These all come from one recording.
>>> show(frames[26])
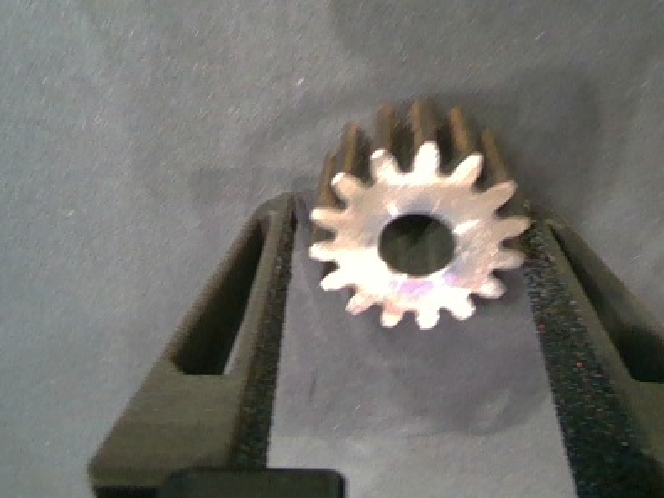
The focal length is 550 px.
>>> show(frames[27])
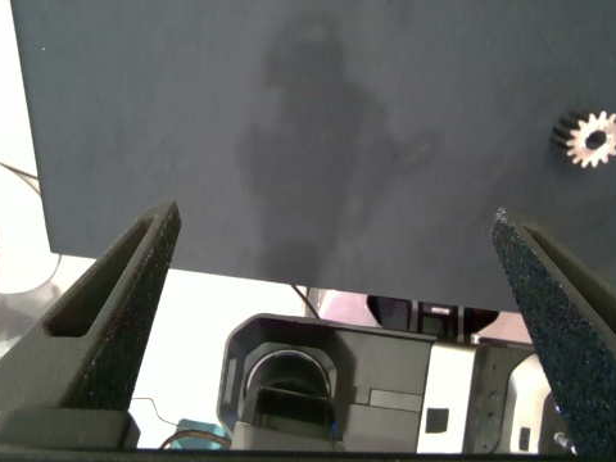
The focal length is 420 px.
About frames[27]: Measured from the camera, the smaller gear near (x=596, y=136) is 32.2 centimetres away.
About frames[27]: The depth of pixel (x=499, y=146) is 34.4 centimetres.
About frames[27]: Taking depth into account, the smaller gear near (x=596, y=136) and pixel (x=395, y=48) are 16.9 centimetres apart.
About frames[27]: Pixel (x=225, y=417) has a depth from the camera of 46.1 centimetres.
